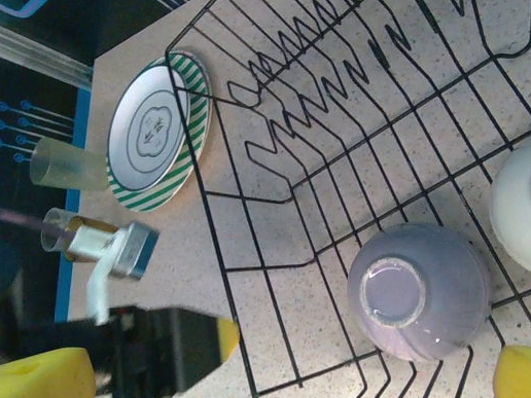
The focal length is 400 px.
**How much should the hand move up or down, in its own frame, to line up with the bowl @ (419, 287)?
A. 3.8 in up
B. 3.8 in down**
B. 3.8 in down

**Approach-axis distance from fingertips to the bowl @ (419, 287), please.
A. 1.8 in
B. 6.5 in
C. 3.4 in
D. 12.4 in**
B. 6.5 in

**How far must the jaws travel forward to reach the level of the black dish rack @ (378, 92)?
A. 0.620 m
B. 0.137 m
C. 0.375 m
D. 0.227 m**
C. 0.375 m

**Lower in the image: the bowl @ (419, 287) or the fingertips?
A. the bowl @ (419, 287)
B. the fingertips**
B. the fingertips

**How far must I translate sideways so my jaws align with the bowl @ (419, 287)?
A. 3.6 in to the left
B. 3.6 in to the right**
B. 3.6 in to the right

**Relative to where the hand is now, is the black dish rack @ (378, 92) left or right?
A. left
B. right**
B. right

